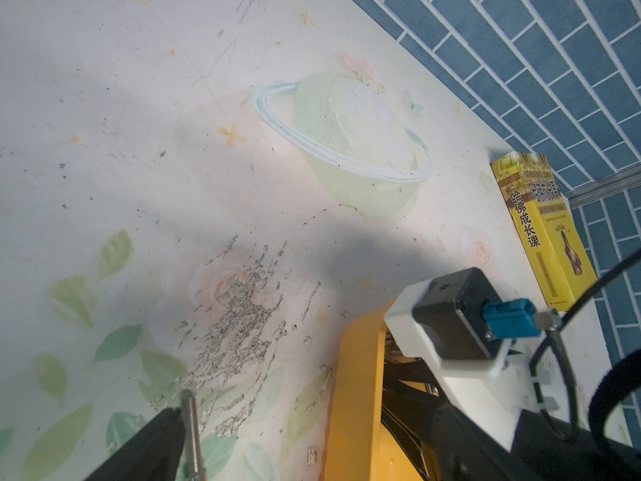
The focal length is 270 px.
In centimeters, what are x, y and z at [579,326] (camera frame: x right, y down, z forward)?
(51.1, 15.9, 54.9)

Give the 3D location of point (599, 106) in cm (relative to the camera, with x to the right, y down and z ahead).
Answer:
(54.8, -24.7, 57.8)

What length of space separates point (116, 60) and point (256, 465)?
297 mm

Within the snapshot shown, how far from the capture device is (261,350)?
0.650 ft

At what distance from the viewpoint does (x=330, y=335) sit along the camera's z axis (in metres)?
0.23

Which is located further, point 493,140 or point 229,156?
point 493,140

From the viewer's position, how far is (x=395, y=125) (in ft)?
1.29

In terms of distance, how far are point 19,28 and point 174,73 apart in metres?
0.09

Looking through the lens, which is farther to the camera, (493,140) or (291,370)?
(493,140)

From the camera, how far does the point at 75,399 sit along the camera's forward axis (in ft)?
0.45

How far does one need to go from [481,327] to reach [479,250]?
33.6 cm

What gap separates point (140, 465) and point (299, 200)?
0.22 meters

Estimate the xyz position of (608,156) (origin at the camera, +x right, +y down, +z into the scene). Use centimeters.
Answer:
(66.2, -18.1, 66.9)

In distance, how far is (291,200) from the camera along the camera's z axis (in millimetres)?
256

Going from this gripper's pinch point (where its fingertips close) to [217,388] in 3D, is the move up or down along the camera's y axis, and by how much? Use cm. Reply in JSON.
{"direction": "down", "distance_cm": 3.9}

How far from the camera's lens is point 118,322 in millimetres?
158

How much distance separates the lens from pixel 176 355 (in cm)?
16.9

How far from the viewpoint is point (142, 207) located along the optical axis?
7.28 inches

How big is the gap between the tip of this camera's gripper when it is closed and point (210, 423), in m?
0.12

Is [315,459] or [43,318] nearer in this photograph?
[43,318]

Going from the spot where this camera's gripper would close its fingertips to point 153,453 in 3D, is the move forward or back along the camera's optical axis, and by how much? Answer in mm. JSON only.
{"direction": "back", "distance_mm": 23}

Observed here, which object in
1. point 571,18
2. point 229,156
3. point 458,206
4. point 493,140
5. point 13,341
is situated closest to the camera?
point 13,341

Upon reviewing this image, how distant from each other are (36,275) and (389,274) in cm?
28.2

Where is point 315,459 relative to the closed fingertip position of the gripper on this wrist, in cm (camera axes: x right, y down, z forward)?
(0.1, 9.8, 10.2)

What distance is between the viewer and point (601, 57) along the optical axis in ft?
1.67

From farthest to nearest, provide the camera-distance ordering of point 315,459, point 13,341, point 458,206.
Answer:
point 458,206, point 315,459, point 13,341

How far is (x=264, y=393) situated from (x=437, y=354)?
0.12m
